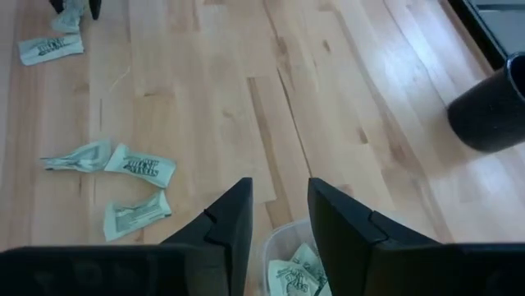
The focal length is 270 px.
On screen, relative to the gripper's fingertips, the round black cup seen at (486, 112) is higher.
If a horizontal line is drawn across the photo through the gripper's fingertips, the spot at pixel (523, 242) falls below it.
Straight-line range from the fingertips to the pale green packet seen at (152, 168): 19.6 cm.
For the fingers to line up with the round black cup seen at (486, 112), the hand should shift 25.9 cm to the right.
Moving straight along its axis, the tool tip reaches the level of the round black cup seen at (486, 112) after 21.5 cm.
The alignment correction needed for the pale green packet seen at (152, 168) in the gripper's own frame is 11.9 cm to the left and 5.7 cm down.
